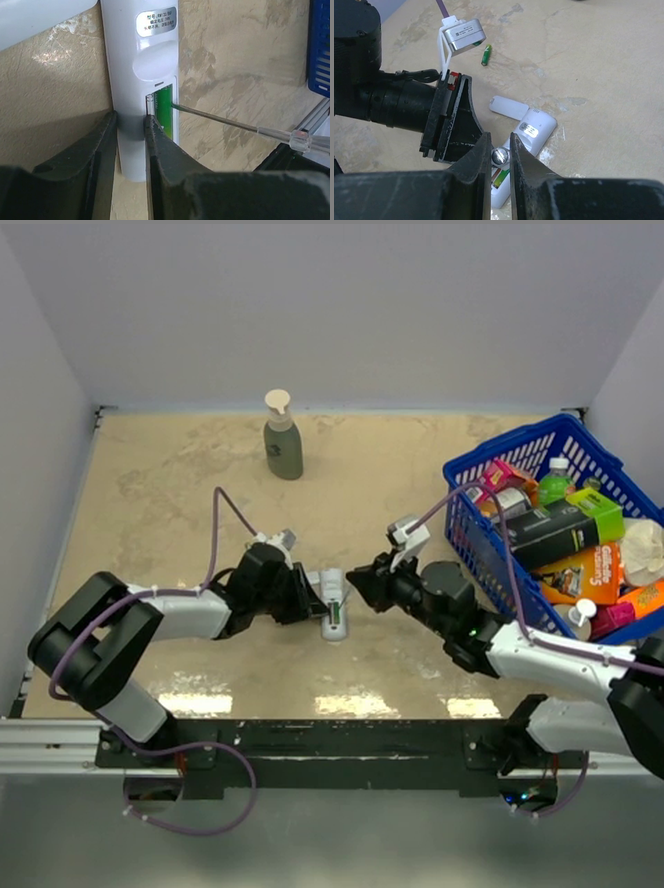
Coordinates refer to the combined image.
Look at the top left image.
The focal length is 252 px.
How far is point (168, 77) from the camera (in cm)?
14.5
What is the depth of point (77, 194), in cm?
6.5
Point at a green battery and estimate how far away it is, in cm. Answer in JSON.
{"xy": [165, 108], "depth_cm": 15.3}
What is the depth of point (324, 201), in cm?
3.1
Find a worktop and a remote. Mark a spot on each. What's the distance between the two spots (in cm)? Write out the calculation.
Worktop: pixel (243, 18), depth ≈ 22.6 cm
Remote: pixel (137, 37), depth ≈ 12.3 cm
Offset in the image plane ≈ 9.9 cm
Depth offset = 22.6 - 12.3 = 10.3 cm
Straight-line distance = √(offset in the image plane² + depth offset²) = √(9.9² + 10.3²) = 14.3 cm
